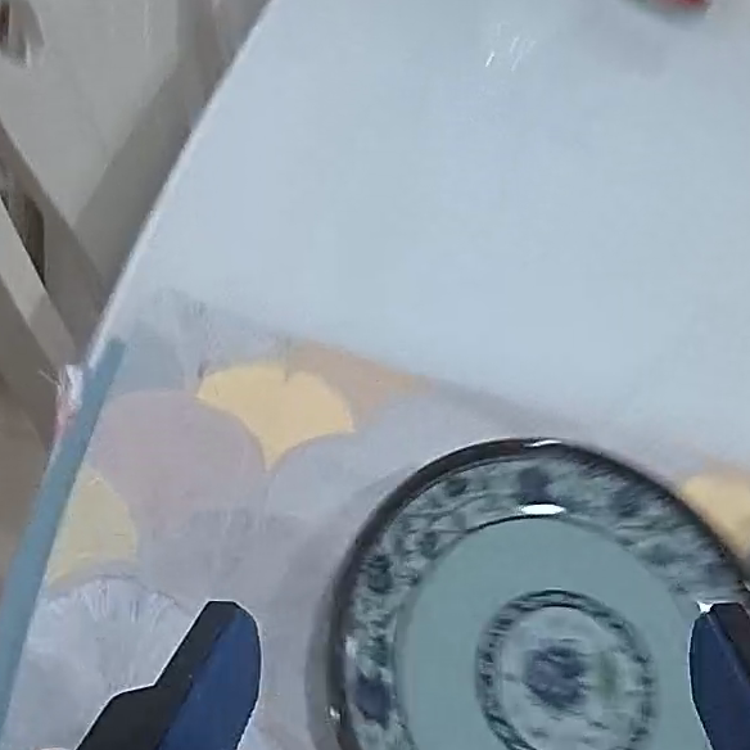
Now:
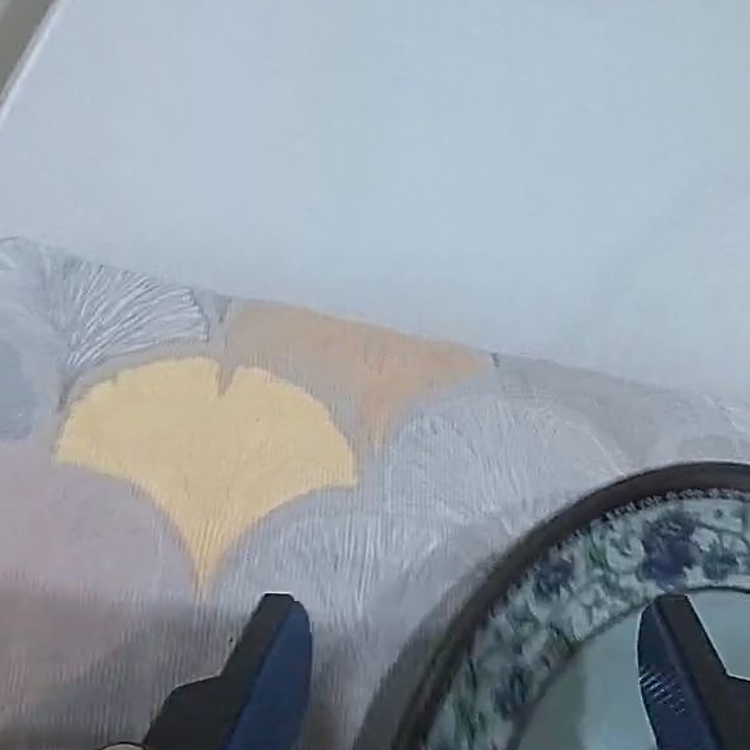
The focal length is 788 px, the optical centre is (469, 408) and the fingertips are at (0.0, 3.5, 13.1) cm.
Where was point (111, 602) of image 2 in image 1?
[218, 474]
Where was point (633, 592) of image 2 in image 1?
[508, 510]
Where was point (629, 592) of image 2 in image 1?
[507, 509]
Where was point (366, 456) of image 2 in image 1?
[361, 421]
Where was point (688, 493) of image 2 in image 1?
[546, 457]
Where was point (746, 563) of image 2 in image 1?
[587, 508]
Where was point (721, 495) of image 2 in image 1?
[570, 462]
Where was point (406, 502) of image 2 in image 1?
[381, 445]
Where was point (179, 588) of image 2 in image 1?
[254, 473]
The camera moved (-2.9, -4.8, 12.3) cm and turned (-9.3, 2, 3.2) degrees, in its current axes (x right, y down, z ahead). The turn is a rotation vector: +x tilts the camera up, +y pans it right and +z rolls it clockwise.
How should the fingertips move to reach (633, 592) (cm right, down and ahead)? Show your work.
Match in image 1: (508, 510)
Lens distortion: small
With the camera's turn undone = (508, 510) rotated by (9.3, -2, -3.2) degrees = (482, 380)
Shift in y = 380 - 592 = -212 px
Pixels from centre = 380 - 408 = -28 px
Depth = (focal length × move down - pixels from centre × move ahead) / shift = (788 × (-4.8) - (-28) × 12.3) / (-212) = (-3782.4 - (-344.4)) / (-212) = -3438 / (-212) = 16.2 cm
Right of the camera ≈ 3.5 cm
Down from the camera ≈ 3.9 cm
From the fingertips = (right, down, depth) - fingertips = (3.5, 3.9, 16.2) - (0.0, 3.5, 13.1) = (3.5, 0.4, 3.1) cm
Between the fingers? no
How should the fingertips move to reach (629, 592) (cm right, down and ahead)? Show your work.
Match in image 1: (507, 509)
Lens distortion: small
With the camera's turn undone = (507, 509) rotated by (9.3, -2, -3.2) degrees = (481, 379)
Shift in y = 379 - 592 = -213 px
Pixels from centre = 379 - 408 = -29 px
Depth = (focal length × move down - pixels from centre × move ahead) / shift = (788 × (-4.8) - (-29) × 12.3) / (-213) = (-3782.4 - (-356.7)) / (-213) = -3425.7 / (-213) = 16.1 cm
Right of the camera ≈ 3.4 cm
Down from the camera ≈ 3.9 cm
From the fingertips = (right, down, depth) - fingertips = (3.4, 3.9, 16.1) - (0.0, 3.5, 13.1) = (3.4, 0.4, 3.0) cm
Between the fingers? no
